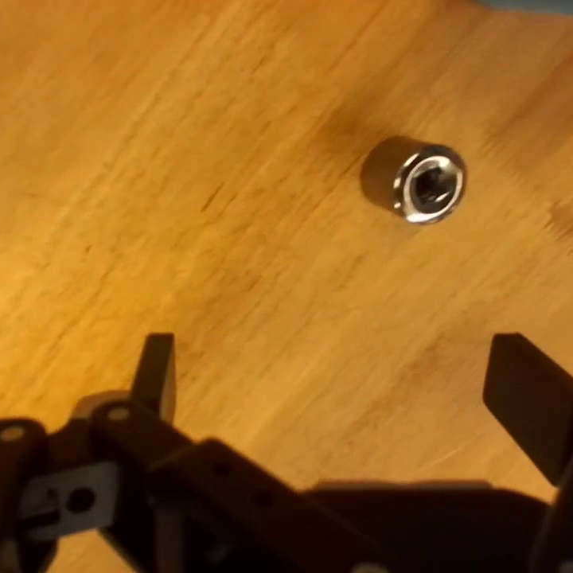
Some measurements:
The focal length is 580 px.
(1) Tell me the distance between the camera and the small metal cylinder at (415, 169). In mm, please. Just the number.
Solution: 195
(2) the small metal cylinder at (415, 169) how wide
In mm, please. Just the number.
Solution: 36
